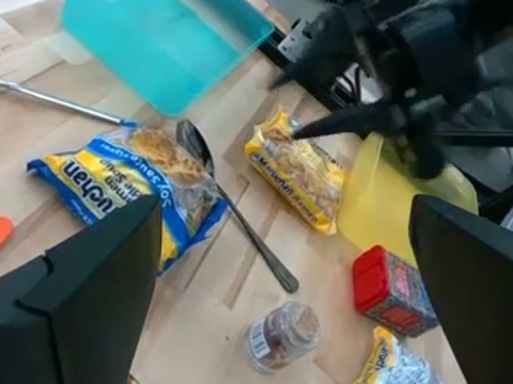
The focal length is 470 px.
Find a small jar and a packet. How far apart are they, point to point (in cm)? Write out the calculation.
Small jar: pixel (281, 338), depth ≈ 36.1 cm
Packet: pixel (294, 163), depth ≈ 53.3 cm
Gap in the image plane ≈ 12.5 cm
Depth gap = 53.3 − 36.1 = 17.2 cm
Total distance = √(gap in the image plane² + depth gap²) = √(12.5² + 17.2²) = 21.3 cm
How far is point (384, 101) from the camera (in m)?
0.358
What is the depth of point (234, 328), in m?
0.393
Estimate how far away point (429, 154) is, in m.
0.352
